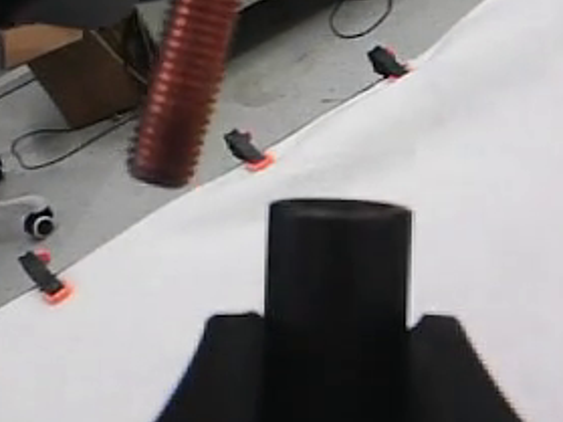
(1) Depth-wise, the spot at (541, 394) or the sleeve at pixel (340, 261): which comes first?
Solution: the sleeve at pixel (340, 261)
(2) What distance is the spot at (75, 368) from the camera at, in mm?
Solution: roughly 598 mm
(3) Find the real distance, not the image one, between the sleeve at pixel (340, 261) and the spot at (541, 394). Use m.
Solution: roughly 0.37 m
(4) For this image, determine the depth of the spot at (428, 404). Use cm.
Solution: roughly 10 cm
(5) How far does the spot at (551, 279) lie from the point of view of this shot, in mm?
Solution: roughly 507 mm
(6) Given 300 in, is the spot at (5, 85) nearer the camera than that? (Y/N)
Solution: Y
